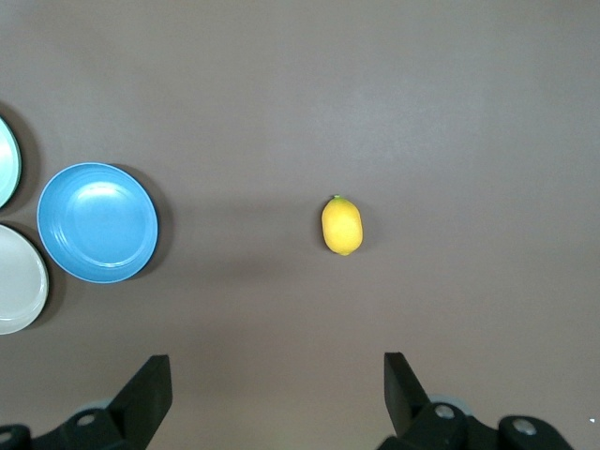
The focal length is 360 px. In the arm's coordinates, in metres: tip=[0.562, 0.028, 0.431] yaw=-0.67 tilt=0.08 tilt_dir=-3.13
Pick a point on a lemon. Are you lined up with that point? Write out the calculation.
Lemon: at (340, 217)
Going straight down, the gripper lands at: (309, 219)
Error right in the image: about 0.048 m
Error up in the image: about 0.009 m
Image right, in the arm's axes = (cos(yaw), sin(yaw)) = (cos(-0.67), sin(-0.67)) = (0.784, -0.621)
Image up, in the arm's axes = (-sin(yaw), cos(yaw)) = (0.621, 0.784)
Move = error right * image right + error up * image up = 0.048 * (0.784, -0.621) + 0.009 * (0.621, 0.784) = (0.043, -0.023) m
Target = tip + move = (0.562, 0.028) + (0.043, -0.023) = (0.605, 0.005) m
Length of the move = sqrt(0.043^2 + (-0.023)^2) = 0.049 m
Lined up (within 0.02 m)? 0.049 >= 0.02, so no
